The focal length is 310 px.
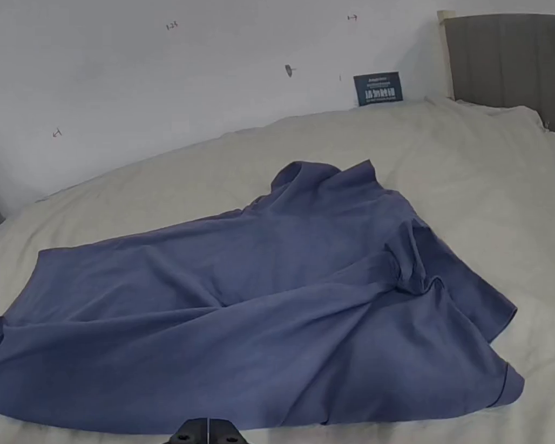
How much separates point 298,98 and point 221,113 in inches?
11.16

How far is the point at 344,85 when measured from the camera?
3.493 feet

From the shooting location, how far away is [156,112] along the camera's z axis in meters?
1.079

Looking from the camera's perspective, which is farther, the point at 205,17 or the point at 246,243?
the point at 205,17

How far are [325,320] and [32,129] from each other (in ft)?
4.804

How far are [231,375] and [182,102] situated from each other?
107.7 cm

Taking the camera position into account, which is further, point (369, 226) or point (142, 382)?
point (369, 226)

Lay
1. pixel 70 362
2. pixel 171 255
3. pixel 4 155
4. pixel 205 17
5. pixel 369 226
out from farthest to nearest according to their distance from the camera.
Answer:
pixel 4 155 → pixel 205 17 → pixel 171 255 → pixel 369 226 → pixel 70 362

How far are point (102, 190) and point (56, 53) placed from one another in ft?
2.286

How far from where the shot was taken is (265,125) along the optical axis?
3.396 feet

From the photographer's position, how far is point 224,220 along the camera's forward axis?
1.432ft

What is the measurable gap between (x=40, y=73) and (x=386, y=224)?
1.385 m

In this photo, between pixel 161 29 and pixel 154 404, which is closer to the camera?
pixel 154 404

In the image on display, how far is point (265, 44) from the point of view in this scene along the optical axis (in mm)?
995

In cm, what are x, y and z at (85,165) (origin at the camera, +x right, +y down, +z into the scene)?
(-81.1, -28.3, 115.4)

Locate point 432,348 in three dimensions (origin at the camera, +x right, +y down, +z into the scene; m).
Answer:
(0.127, 0.090, 0.213)

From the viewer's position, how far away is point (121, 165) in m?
1.166

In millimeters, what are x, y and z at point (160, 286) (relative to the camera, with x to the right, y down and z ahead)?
(-140, 76, 343)

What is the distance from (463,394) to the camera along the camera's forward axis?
0.575 ft

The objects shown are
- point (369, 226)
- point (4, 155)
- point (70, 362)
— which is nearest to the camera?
point (70, 362)

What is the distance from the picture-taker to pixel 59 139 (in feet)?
3.562

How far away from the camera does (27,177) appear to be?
1.147 meters

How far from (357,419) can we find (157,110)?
1175 mm
